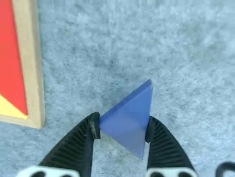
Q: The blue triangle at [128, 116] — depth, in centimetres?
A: Roughly 11.2 centimetres from the viewpoint.
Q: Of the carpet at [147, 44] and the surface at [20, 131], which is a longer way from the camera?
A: I'd go with the surface at [20, 131].
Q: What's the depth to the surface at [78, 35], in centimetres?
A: Approximately 10.7 centimetres.
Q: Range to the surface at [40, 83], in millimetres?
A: The depth is 124 millimetres.
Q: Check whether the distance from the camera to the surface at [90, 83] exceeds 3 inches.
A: Yes
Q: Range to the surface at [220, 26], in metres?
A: I'd estimate 0.099 metres.
